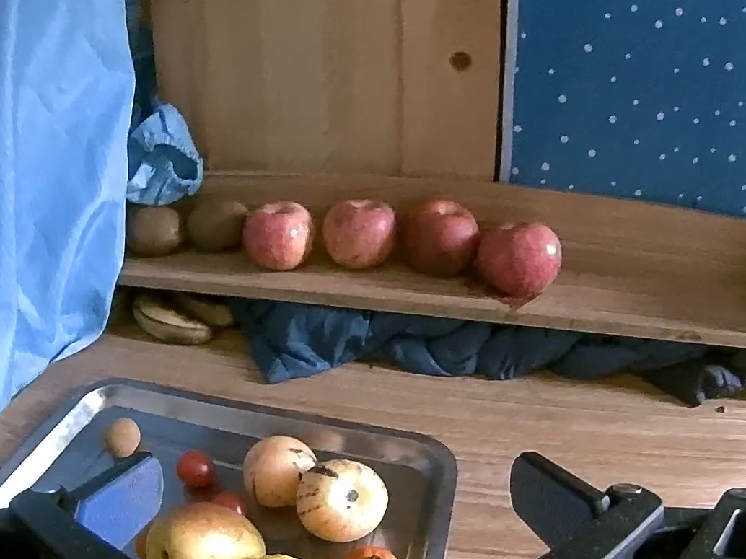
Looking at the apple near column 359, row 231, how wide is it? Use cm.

Maybe 6.2 centimetres.

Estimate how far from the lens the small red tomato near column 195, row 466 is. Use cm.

Estimated at 33.7 centimetres.

